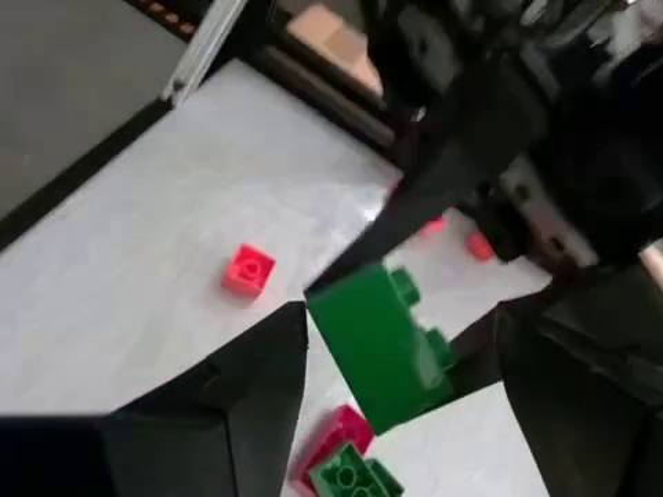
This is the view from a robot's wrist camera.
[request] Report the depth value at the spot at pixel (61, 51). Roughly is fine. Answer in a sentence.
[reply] It's about 1362 mm away.
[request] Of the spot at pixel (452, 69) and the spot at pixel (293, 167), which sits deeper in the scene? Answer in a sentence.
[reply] The spot at pixel (293, 167) sits farther back.
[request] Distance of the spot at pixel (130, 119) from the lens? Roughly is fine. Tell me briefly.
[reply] About 405 mm from the camera.
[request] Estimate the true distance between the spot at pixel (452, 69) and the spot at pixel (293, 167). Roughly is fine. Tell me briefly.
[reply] Just about 317 mm.
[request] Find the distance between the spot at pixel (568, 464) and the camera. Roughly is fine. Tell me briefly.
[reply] About 74 mm from the camera.
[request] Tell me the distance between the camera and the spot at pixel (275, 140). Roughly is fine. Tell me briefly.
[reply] Maybe 466 mm.
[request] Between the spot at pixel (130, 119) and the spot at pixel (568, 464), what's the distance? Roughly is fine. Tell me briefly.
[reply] Around 425 mm.
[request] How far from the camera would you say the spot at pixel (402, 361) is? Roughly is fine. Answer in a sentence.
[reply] That's 98 mm.
